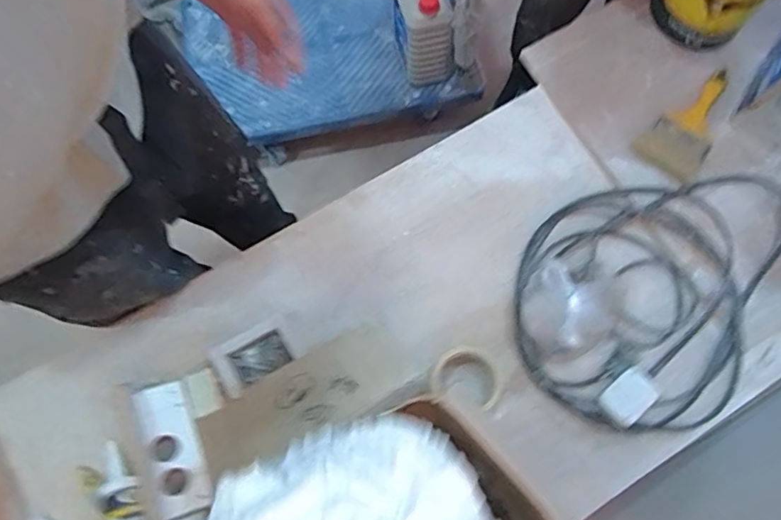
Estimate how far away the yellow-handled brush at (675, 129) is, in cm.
95.5
